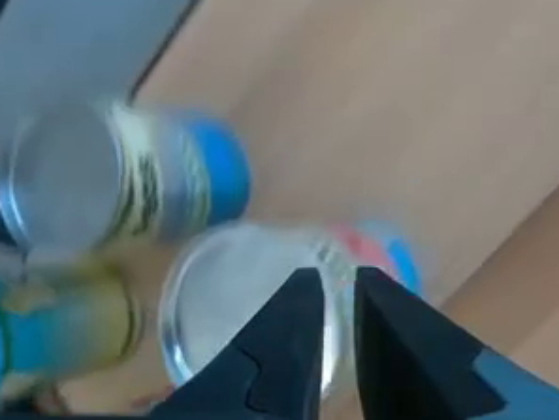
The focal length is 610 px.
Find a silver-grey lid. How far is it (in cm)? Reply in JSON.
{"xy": [59, 157], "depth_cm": 24.3}
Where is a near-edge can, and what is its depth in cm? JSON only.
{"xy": [123, 174], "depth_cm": 22.8}
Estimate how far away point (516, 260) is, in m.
0.29
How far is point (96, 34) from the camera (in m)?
1.58
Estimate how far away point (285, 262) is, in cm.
20.0
